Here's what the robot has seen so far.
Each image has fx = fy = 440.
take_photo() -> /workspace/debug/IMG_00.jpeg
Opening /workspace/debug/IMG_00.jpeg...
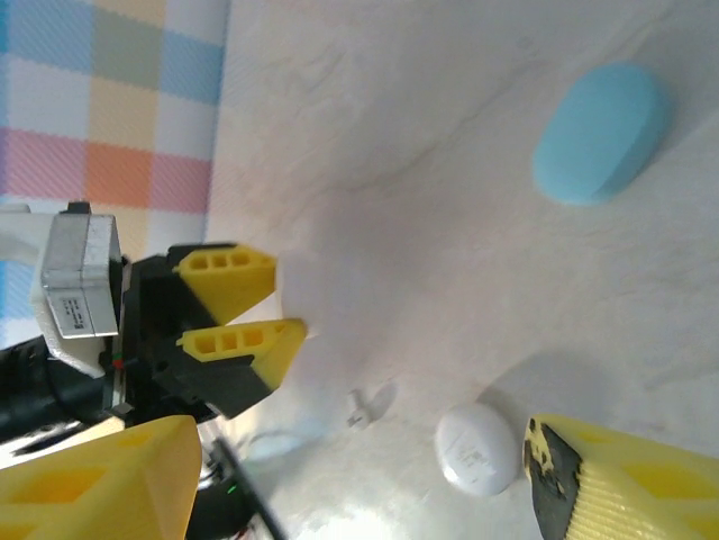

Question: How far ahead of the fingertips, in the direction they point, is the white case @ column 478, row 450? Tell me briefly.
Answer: Looks like 10.0 cm.

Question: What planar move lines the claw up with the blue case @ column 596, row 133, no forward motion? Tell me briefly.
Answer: Approximately 9.9 cm to the right and 4.3 cm up.

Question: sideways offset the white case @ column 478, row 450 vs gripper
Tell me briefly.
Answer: From here, 6.4 cm to the right.

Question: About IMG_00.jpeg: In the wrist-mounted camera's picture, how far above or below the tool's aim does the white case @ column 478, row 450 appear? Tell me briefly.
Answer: Roughly 11.5 cm down.

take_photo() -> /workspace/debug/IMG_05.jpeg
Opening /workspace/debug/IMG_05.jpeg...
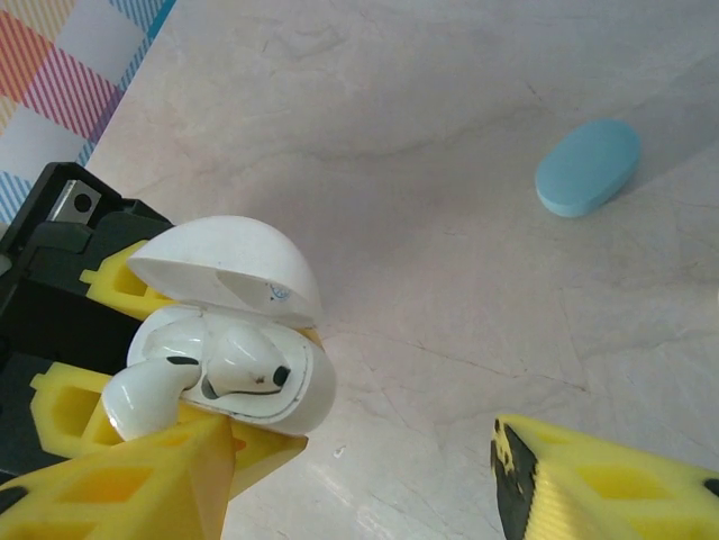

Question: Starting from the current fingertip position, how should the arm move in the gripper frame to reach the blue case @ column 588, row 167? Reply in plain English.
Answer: Roughly 13.0 cm to the right, 1.6 cm up and 18.2 cm forward.

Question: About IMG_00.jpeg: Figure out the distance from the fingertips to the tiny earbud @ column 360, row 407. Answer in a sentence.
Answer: Distance is 26.9 cm.

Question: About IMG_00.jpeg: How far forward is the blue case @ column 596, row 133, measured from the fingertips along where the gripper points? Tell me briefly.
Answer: 12.3 cm along the approach axis.

